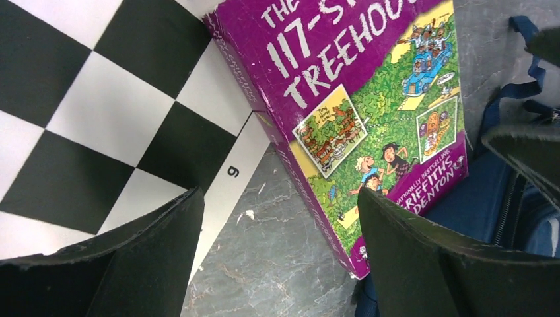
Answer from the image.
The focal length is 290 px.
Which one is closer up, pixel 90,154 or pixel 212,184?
I'd say pixel 90,154.

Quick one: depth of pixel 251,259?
About 7.2 inches from the camera.

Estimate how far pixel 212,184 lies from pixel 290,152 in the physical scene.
1.8 inches

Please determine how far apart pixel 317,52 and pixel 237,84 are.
roughly 1.7 inches

